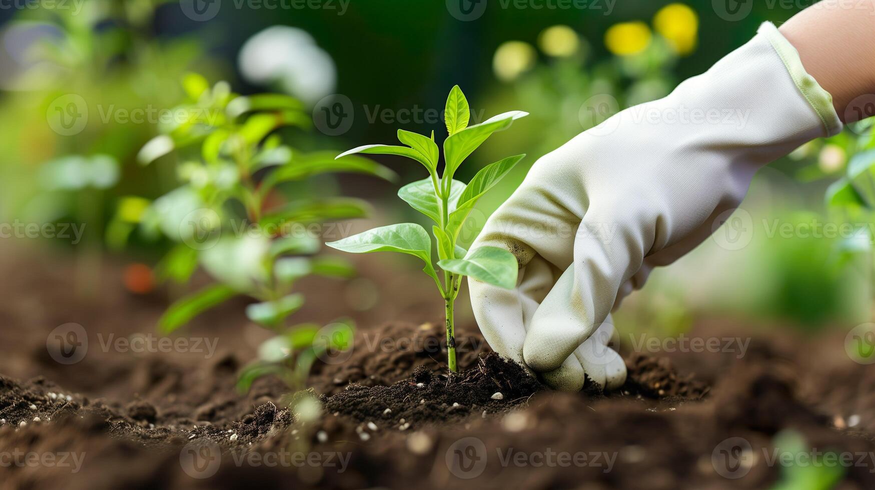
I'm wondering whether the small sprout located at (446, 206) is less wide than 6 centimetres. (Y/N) N
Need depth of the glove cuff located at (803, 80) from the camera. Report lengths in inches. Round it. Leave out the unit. 15
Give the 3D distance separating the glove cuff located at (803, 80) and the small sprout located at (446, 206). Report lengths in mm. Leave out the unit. 173
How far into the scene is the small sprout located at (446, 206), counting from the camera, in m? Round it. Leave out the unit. 0.40
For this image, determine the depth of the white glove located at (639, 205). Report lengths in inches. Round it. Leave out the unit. 15
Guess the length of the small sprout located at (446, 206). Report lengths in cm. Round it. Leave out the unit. 13
